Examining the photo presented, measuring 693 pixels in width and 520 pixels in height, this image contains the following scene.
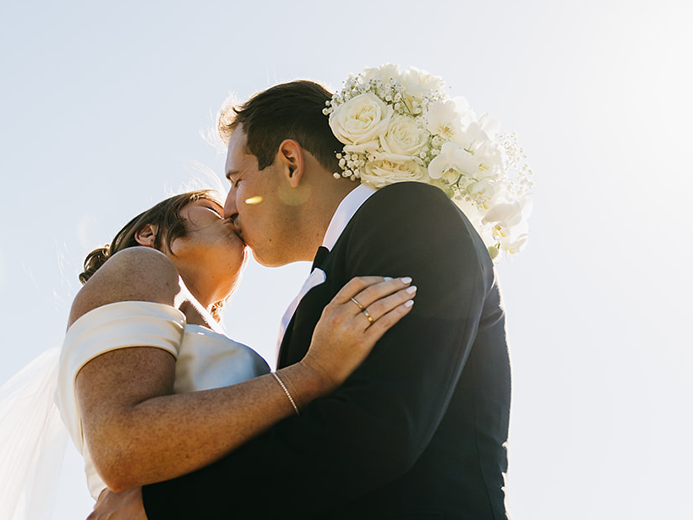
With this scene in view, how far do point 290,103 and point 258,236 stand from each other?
77 cm

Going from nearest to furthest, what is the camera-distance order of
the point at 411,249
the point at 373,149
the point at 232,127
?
the point at 411,249 < the point at 373,149 < the point at 232,127

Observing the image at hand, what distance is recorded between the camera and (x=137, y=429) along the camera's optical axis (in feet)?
9.16

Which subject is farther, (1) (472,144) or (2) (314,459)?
(1) (472,144)

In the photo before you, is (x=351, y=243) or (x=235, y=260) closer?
(x=351, y=243)

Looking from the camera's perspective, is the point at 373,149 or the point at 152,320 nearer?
the point at 152,320

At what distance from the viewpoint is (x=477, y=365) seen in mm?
3172

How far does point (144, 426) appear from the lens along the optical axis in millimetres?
2794

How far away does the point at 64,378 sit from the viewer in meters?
3.28

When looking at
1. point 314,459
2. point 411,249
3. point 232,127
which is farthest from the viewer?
point 232,127

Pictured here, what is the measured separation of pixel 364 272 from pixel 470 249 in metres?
0.42

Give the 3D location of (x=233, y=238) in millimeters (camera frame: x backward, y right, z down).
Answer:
(-4785, -671, -130)

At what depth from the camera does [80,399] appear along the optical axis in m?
3.09

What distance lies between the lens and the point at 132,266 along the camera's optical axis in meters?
3.76

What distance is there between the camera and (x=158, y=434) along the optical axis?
2.76 m

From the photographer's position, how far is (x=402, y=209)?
10.5ft

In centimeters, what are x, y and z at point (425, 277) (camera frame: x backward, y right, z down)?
(-296, 29, 6)

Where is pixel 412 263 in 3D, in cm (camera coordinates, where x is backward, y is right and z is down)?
(-301, 24, 1)

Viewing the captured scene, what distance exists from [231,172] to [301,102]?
56 centimetres

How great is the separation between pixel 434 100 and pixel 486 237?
774 mm

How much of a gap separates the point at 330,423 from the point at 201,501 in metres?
0.49

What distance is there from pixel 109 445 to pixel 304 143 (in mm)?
2126

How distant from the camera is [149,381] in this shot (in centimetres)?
309
